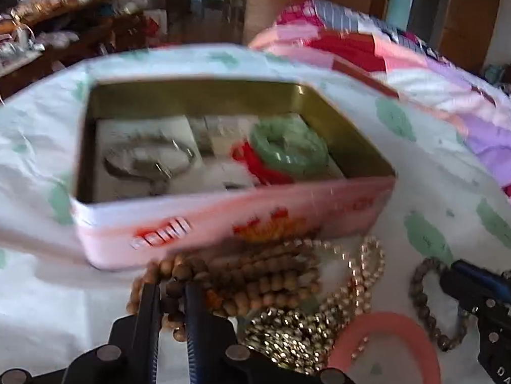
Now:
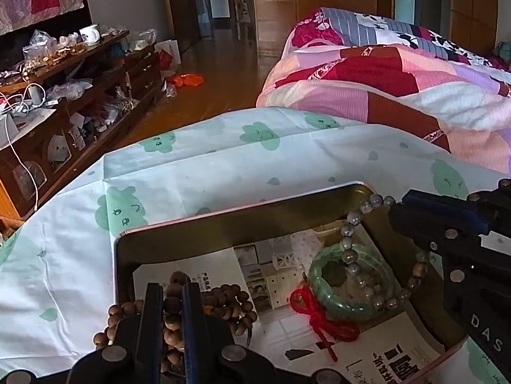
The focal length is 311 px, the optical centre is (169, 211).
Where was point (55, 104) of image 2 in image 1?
[41, 49]
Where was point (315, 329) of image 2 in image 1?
[253, 173]
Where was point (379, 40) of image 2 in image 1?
[359, 29]
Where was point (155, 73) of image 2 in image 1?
[140, 38]
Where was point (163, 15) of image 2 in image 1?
out of view
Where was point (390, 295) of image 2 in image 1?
[322, 157]
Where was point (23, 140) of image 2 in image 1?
[6, 79]
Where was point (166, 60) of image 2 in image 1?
[152, 28]
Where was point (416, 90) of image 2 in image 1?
[383, 69]
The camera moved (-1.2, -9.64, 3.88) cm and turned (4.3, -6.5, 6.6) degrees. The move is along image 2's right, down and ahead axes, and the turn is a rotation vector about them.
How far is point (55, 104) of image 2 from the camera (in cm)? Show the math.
Same point in image 1: (41, 49)
Lens distortion: too large to triangulate
Estimated depth ≈ 116.0 cm
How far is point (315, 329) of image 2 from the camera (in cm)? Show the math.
Same point in image 1: (253, 173)
Lens distortion: too large to triangulate
Estimated depth ≈ 17.6 cm
